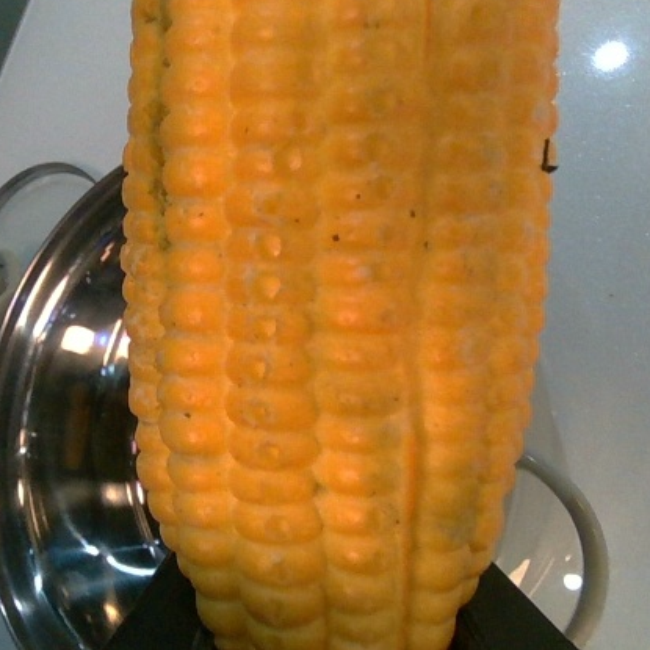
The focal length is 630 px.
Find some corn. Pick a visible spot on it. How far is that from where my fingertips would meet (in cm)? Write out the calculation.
Where the fingertips would meet: at (314, 499), depth ~ 10.0 cm
Corn: at (335, 195), depth ~ 6.1 cm
Ahead = object depth - fingertip depth = 6.1 - 10.0 = -3.9 cm
Right of the fingertips ~ -0.1 cm
Down from the fingertips ~ -3.9 cm
Total distance = sqrt(ahead**2 + right**2 + down**2) = sqrt((-3.9)**2 + (-0.1)**2 + (-3.9)**2) = 5.5 cm
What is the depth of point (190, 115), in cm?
6.5
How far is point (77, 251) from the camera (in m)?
0.309
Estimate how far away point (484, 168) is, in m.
0.062
